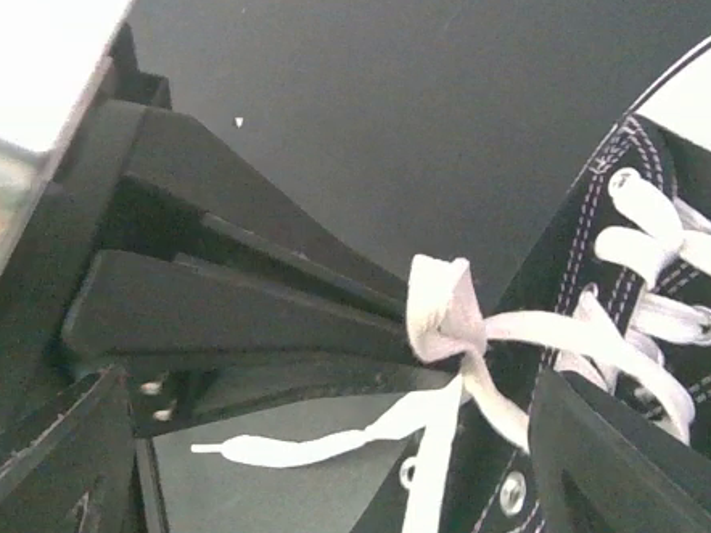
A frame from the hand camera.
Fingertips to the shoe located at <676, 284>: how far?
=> That's about 105 millimeters.
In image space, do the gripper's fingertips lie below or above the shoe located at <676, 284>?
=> The gripper's fingertips appear below the shoe located at <676, 284> in the frame.
